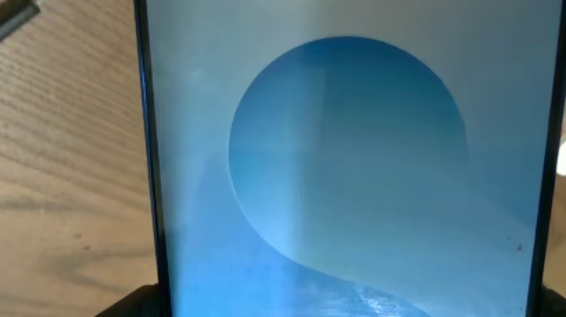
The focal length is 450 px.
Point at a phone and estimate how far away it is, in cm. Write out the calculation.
Position in the image: (355, 26)
Edge pixels: (147, 153), (555, 153)
Size in the image = 555 - 147 = 408 px
Actual size ~ 7.4 cm
Distance from the camera = focal length * actual size / size in the image = 450 * 7.4 / 408 = 8.2 cm
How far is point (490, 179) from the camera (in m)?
0.081
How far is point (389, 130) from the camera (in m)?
0.081
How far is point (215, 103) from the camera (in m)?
0.081
